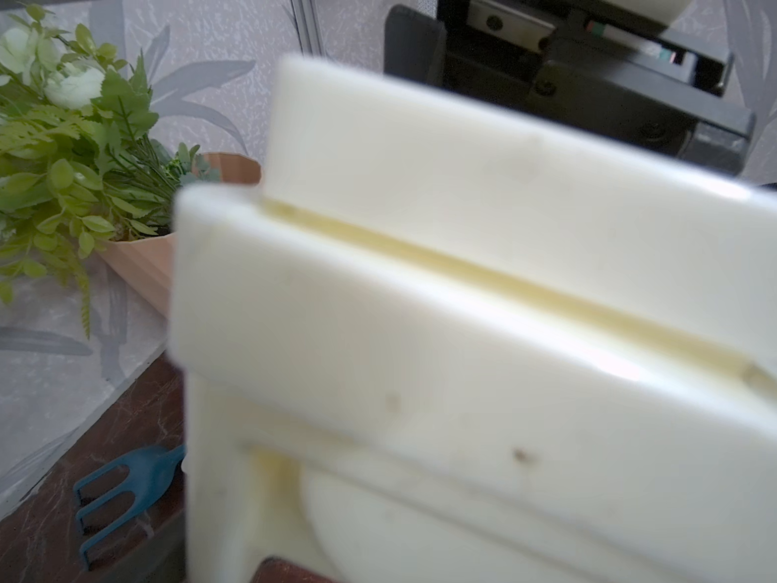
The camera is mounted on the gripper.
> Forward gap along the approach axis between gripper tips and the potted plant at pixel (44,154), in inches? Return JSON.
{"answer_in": 7.9}
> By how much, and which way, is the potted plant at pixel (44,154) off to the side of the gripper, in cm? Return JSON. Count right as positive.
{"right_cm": -27.2}
